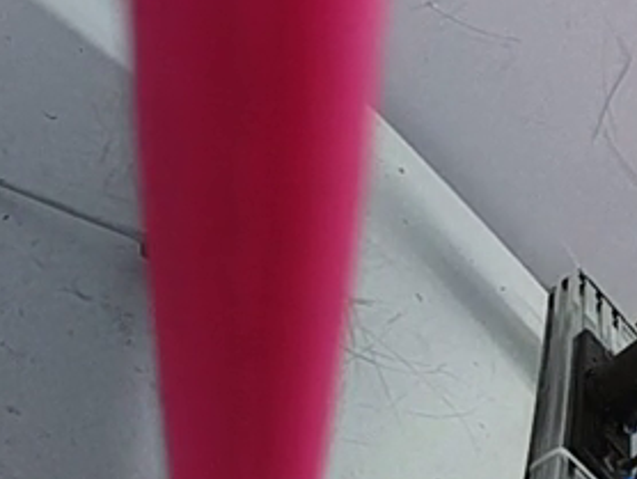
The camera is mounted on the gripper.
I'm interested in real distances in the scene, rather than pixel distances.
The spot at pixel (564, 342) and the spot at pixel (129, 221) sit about 17.3 inches from each other.
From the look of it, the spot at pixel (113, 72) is 19.0 inches from the camera.
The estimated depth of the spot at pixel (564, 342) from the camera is 26.8 inches.
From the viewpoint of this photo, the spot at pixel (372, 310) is 19.9 inches away.
